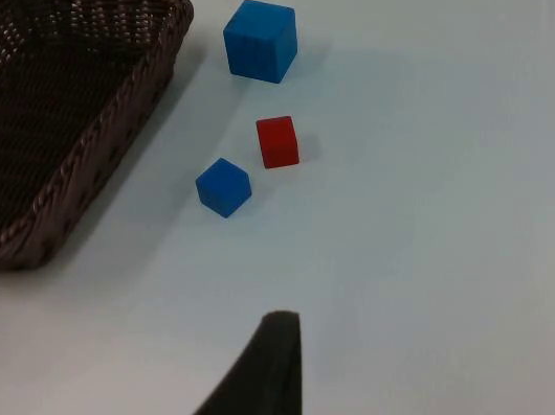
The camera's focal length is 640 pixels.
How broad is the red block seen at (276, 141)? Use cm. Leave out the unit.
2.9

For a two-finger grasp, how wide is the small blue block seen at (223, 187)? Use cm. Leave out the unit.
4.1

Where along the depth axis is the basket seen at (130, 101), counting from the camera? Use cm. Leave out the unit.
50.5

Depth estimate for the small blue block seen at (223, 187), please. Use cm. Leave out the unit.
47.7

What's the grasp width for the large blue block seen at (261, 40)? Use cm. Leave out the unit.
7.3

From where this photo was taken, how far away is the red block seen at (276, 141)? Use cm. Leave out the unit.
50.5

